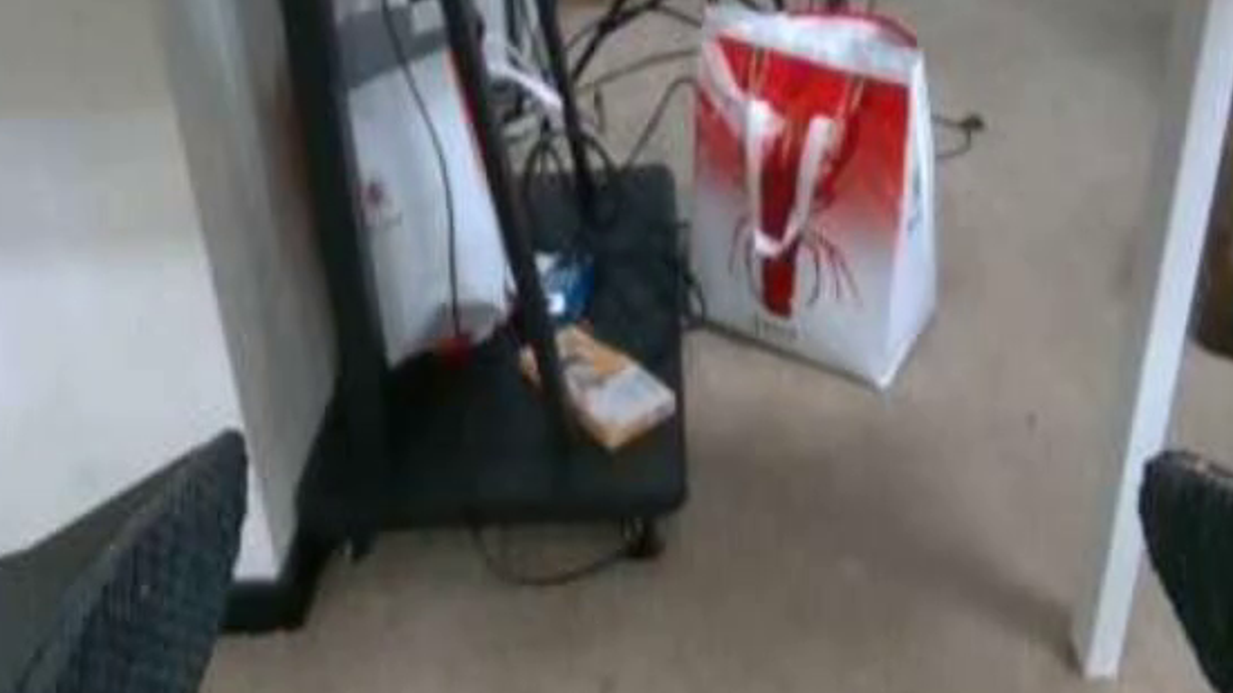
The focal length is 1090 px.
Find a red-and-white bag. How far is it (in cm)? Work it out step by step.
Pixel: (814, 173)
Edge pixels: (693, 192), (932, 202)
Apparent size = sqrt((932 - 693)^2 + (202 - 192)^2) = 239 px
Actual size: about 29.9 cm
Depth = focal length * actual size / apparent size = 1090 * 29.9 / 239 = 136.4 cm
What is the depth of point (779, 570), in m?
1.115
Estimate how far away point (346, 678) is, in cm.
107.0
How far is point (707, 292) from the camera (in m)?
1.451
